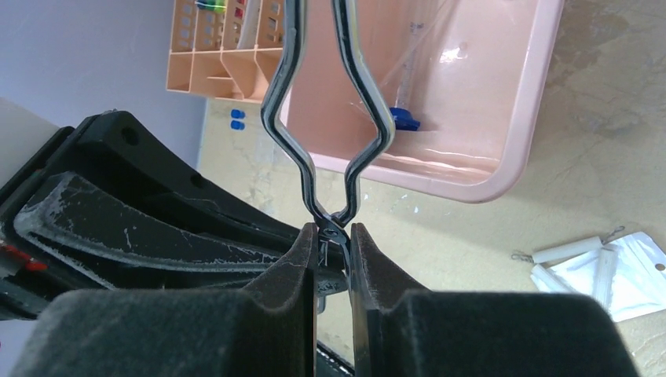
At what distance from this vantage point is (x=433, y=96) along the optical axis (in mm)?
377

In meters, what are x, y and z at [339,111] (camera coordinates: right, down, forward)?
(0.000, -0.087, 0.363)

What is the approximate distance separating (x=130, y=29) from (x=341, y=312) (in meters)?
0.591

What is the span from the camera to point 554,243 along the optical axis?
31.2 centimetres

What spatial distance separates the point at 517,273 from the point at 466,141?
0.141m

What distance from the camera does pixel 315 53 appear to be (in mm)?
324

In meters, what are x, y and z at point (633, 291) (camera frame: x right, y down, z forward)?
(0.239, 0.079, 0.274)

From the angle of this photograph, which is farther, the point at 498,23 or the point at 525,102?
the point at 498,23

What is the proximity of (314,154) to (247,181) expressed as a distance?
1.073ft

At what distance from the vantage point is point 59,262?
0.367 feet

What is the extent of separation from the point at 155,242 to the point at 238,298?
0.105 m

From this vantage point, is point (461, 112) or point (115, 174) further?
point (461, 112)

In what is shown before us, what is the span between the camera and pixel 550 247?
1.028ft

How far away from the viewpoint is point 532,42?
193mm

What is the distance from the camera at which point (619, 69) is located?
281mm

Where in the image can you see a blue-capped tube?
(400, 118)

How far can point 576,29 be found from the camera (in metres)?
0.298

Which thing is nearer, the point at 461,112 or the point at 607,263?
the point at 607,263
